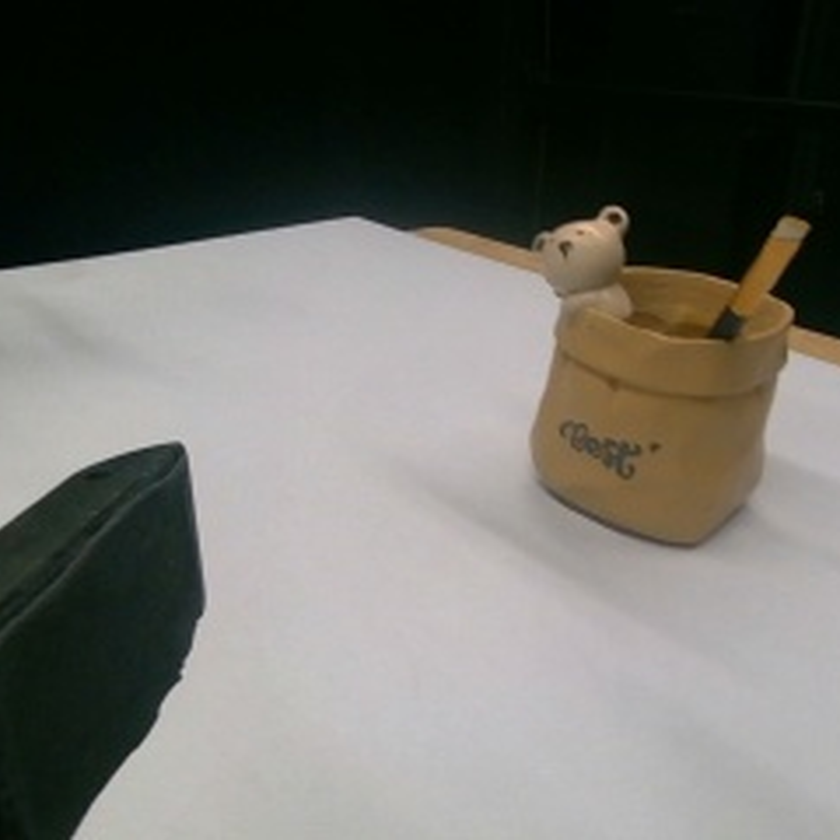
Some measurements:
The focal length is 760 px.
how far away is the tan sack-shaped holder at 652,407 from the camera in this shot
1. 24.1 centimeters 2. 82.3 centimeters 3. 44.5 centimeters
1
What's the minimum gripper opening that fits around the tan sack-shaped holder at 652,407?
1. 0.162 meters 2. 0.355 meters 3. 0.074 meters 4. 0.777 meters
3
